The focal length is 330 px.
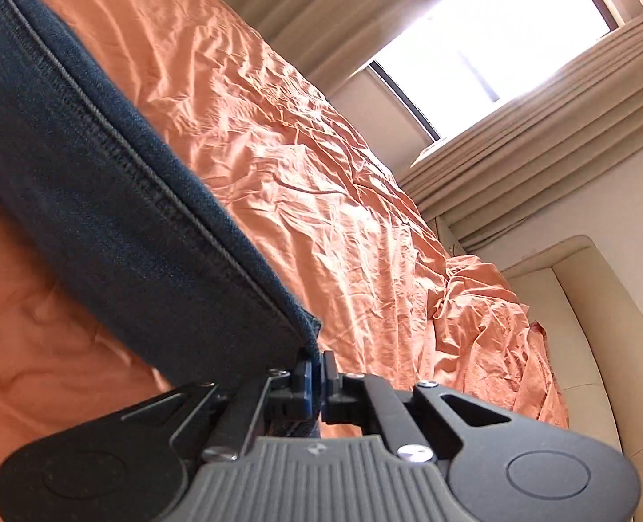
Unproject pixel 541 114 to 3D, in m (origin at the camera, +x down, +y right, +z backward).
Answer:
(-0.791, 1.154, -1.335)

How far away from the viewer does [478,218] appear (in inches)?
71.91

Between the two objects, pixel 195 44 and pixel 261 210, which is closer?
pixel 261 210

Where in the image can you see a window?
(491, 48)

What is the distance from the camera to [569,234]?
1371mm

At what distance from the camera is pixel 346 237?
2.219 ft

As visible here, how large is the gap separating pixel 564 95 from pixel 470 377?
1.56m

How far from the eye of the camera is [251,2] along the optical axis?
1337 mm

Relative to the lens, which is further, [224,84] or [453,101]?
[453,101]

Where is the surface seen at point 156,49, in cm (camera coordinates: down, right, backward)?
(-42.8, -32.7, -50.0)

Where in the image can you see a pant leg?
(101, 194)

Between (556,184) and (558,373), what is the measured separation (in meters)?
1.24

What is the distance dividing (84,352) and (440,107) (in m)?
2.01

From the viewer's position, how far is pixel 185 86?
0.52 m

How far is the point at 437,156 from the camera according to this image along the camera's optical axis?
5.385ft

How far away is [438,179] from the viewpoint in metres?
1.71

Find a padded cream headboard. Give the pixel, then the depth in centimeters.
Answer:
(589,336), 89.2 centimeters

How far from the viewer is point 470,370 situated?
68.2cm

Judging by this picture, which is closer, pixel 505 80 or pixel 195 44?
pixel 195 44

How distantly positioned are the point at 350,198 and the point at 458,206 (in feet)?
4.16
